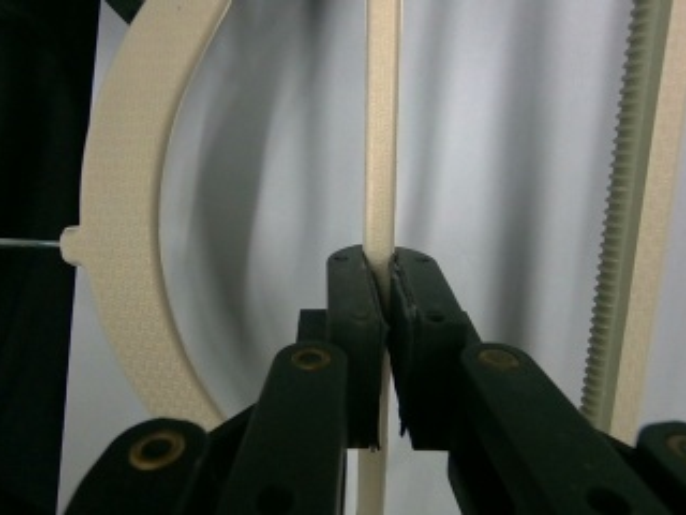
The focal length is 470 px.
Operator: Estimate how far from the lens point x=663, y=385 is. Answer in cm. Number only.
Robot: 12.9
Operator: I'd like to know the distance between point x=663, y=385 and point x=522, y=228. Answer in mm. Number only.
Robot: 59
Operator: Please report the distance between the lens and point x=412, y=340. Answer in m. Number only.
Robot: 0.072
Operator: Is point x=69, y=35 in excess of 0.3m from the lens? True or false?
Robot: false
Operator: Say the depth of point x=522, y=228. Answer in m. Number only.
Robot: 0.127
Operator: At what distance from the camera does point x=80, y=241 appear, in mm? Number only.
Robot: 89
